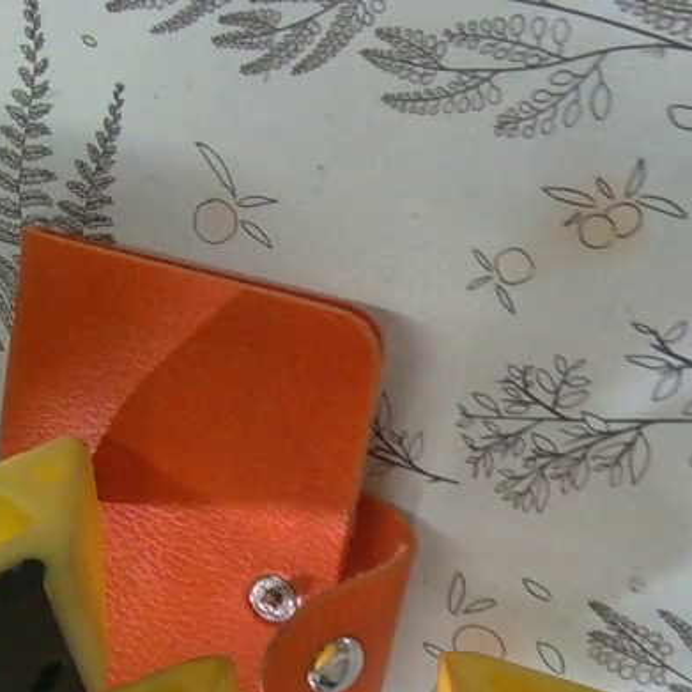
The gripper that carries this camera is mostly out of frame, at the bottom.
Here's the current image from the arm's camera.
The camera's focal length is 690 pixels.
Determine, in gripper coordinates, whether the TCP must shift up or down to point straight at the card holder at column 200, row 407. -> Up
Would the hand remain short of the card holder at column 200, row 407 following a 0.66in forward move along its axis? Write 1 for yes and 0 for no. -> 1
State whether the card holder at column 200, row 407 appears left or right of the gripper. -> Left
